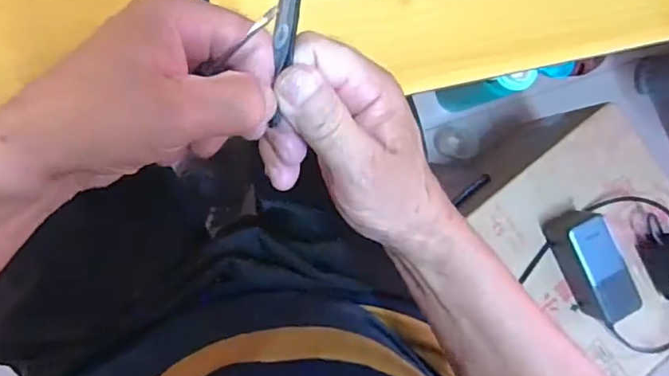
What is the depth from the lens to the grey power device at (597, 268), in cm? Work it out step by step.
Edges: (566, 211), (620, 320)
Real span across the line of sight ≈ 15.1 cm
Span in pixels = √((620 - 566)² + (320 - 211)²) = 122 px
Focal length ≈ 550 px
Depth = focal length × real span / span in pixels = 550 × 15.1 / 122 = 68.1 cm
